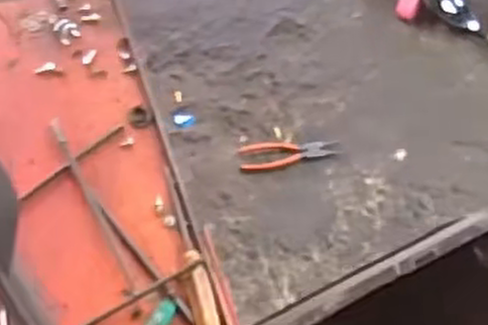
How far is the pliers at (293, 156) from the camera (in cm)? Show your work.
Edge pixels: (238, 162), (337, 145)
Real size parallel to the image plane ≈ 20.3 cm
Size in pixels = √((337 - 238)² + (162 - 145)²) = 100 px
Focal length ≈ 790 px
Distance from the camera = focal length × real size / size in pixels = 790 × 20.3 / 100 = 160.4 cm
